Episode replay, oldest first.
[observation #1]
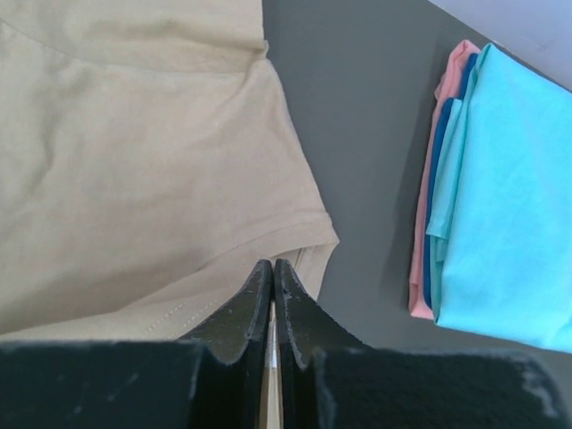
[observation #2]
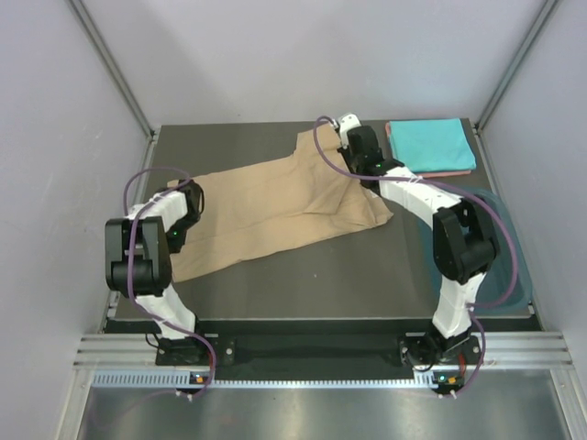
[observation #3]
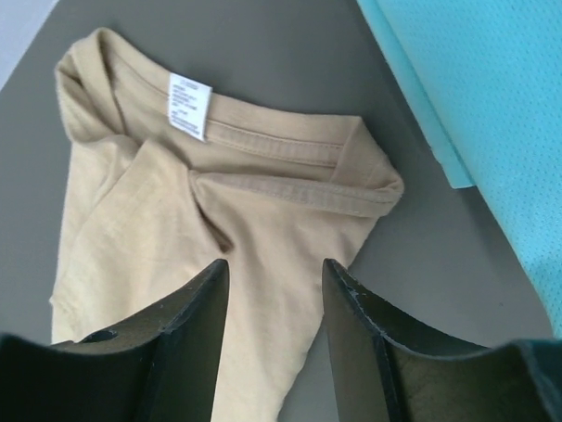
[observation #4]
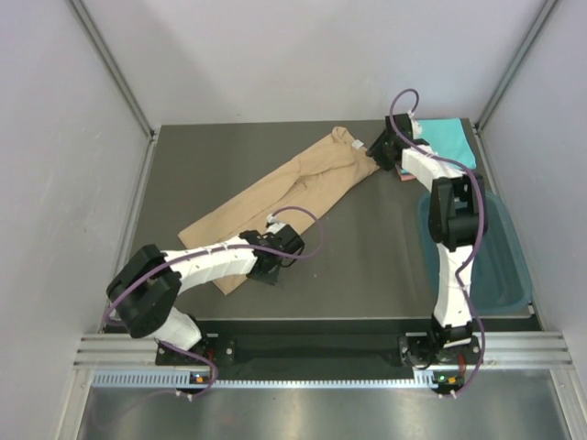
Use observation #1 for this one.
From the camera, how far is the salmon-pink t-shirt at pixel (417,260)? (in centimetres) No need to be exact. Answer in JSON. {"value_cm": 31}
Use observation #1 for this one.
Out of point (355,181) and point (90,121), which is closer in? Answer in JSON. {"value": "point (90,121)"}
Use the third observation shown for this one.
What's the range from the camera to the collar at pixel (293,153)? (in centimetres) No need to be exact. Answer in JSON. {"value_cm": 18}
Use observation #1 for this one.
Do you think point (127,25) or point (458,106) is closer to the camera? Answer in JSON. {"value": "point (127,25)"}
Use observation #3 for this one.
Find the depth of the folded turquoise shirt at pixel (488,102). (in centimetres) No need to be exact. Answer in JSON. {"value_cm": 9}
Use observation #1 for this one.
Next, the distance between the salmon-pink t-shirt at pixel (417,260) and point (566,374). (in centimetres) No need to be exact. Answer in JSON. {"value_cm": 21}
